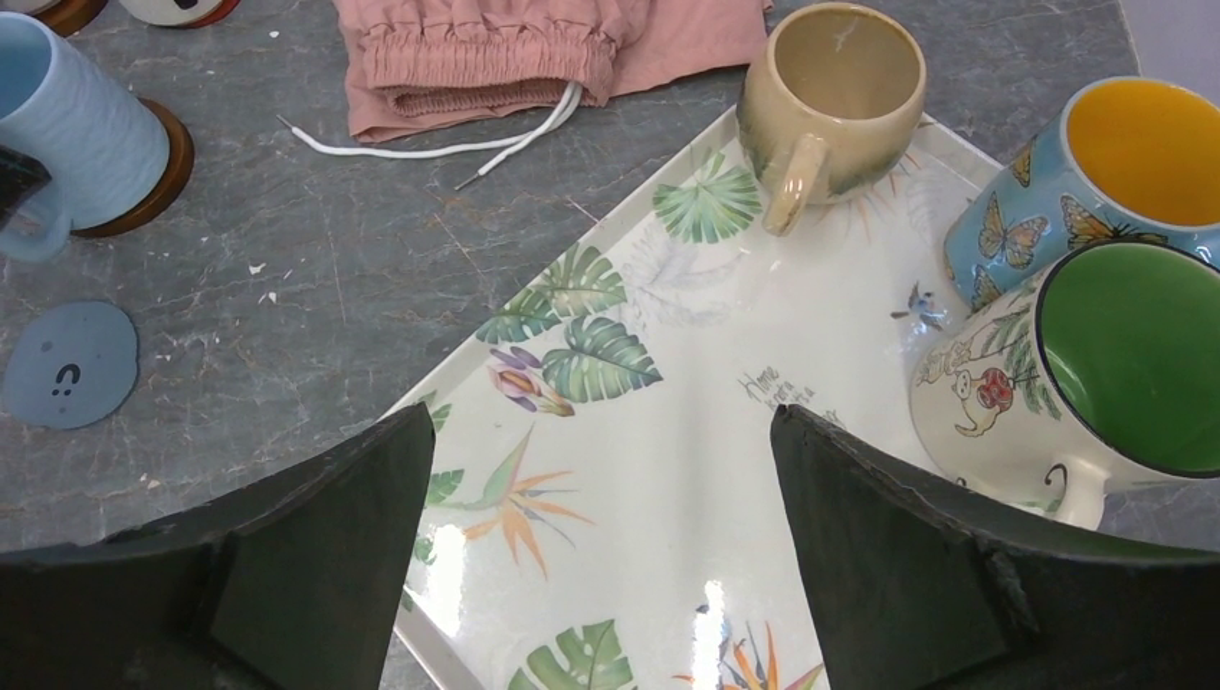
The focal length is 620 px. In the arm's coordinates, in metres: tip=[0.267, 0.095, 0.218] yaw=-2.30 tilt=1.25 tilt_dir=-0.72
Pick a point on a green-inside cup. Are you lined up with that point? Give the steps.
Green-inside cup: at (1128, 301)
Going straight down, the gripper lands at: (619, 511)
Gap right in the picture: about 0.243 m
Gap up in the picture: about 0.085 m
Picture right, in the arm's axes = (cos(yaw), sin(yaw)) = (cos(-2.30), sin(-2.30)) = (-0.666, -0.746)
Picture up, in the arm's axes = (-sin(yaw), cos(yaw)) = (0.746, -0.666)
Move = gap right * picture right + gap up * picture up = 0.243 * (-0.666, -0.746) + 0.085 * (0.746, -0.666) = (-0.098, -0.238) m
Goal = tip + move = (0.267, 0.095) + (-0.098, -0.238) = (0.169, -0.143) m
Distance to move = sqrt((-0.098)^2 + (-0.238)^2) = 0.257 m
Lined up (within 0.02 m)? 0.257 >= 0.02, so no
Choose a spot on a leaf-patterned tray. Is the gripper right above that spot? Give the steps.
Leaf-patterned tray: at (603, 575)
Going straight down, the gripper lands at: (619, 511)
Gap right in the picture: about -0.008 m
Gap up in the picture: about -0.033 m
Picture right, in the arm's axes = (cos(yaw), sin(yaw)) = (cos(-2.30), sin(-2.30)) = (-0.666, -0.746)
Picture up, in the arm's axes = (-sin(yaw), cos(yaw)) = (0.746, -0.666)
Move = gap right * picture right + gap up * picture up = -0.008 * (-0.666, -0.746) + (-0.033) * (0.746, -0.666) = (-0.019, 0.028) m
Goal = tip + move = (0.267, 0.095) + (-0.019, 0.028) = (0.248, 0.123) m
Distance to move = sqrt((-0.019)^2 + 0.028^2) = 0.034 m
Lined up (within 0.02 m)? 0.034 >= 0.02, so no
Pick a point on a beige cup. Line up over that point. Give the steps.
Beige cup: at (832, 92)
Going straight down, the gripper lands at: (619, 511)
Gap right in the picture: about 0.134 m
Gap up in the picture: about 0.243 m
Picture right, in the arm's axes = (cos(yaw), sin(yaw)) = (cos(-2.30), sin(-2.30)) = (-0.666, -0.746)
Picture up, in the arm's axes = (-sin(yaw), cos(yaw)) = (0.746, -0.666)
Move = gap right * picture right + gap up * picture up = 0.134 * (-0.666, -0.746) + 0.243 * (0.746, -0.666) = (0.092, -0.262) m
Goal = tip + move = (0.267, 0.095) + (0.092, -0.262) = (0.359, -0.167) m
Distance to move = sqrt(0.092^2 + (-0.262)^2) = 0.278 m
Already lined up (within 0.02 m)? 0.278 >= 0.02, so no
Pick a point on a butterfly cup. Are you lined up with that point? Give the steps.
Butterfly cup: at (1141, 161)
Going straight down, the gripper lands at: (619, 511)
Gap right in the picture: about 0.266 m
Gap up in the picture: about 0.160 m
Picture right, in the arm's axes = (cos(yaw), sin(yaw)) = (cos(-2.30), sin(-2.30)) = (-0.666, -0.746)
Picture up, in the arm's axes = (-sin(yaw), cos(yaw)) = (0.746, -0.666)
Move = gap right * picture right + gap up * picture up = 0.266 * (-0.666, -0.746) + 0.160 * (0.746, -0.666) = (-0.058, -0.305) m
Goal = tip + move = (0.267, 0.095) + (-0.058, -0.305) = (0.209, -0.210) m
Distance to move = sqrt((-0.058)^2 + (-0.305)^2) = 0.310 m
Lined up (within 0.02 m)? 0.310 >= 0.02, so no
